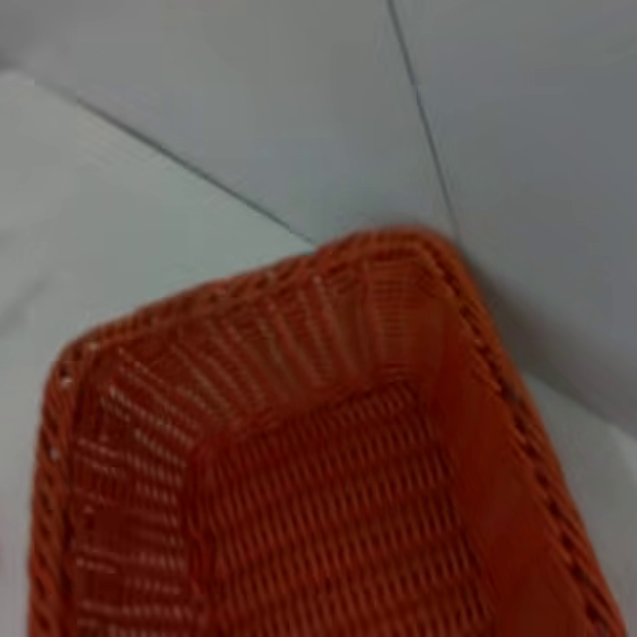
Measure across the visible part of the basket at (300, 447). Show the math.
Physical span ≈ 23.2 cm
Edges: (40, 432), (543, 432)
Apparent span = 543 − 40 = 503 px
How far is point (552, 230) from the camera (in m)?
0.322
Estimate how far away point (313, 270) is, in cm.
39.0
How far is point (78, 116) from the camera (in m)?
0.723
